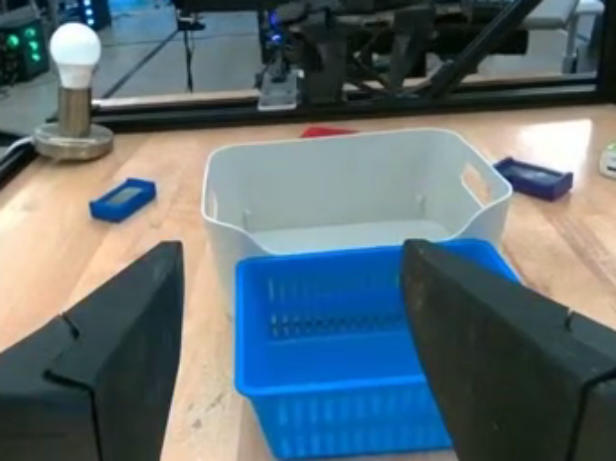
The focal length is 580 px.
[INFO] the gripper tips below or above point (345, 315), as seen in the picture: above
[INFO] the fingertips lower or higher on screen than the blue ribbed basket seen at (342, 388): higher
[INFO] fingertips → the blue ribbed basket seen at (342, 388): 16 cm
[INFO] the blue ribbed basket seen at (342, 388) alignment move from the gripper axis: right 3 cm / down 12 cm
